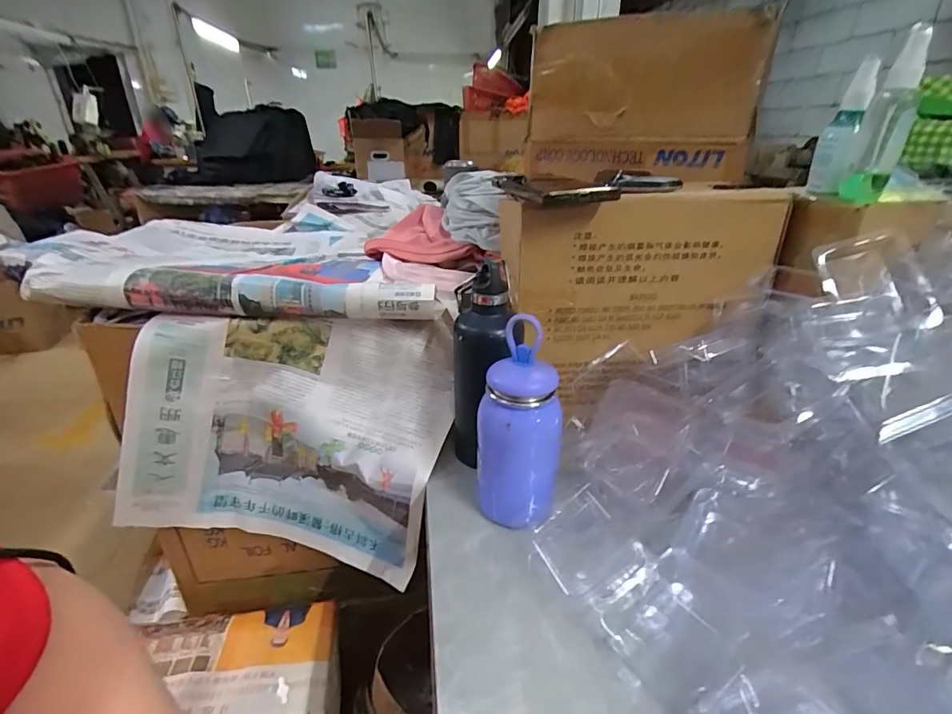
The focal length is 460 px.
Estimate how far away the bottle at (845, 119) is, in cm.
45.5
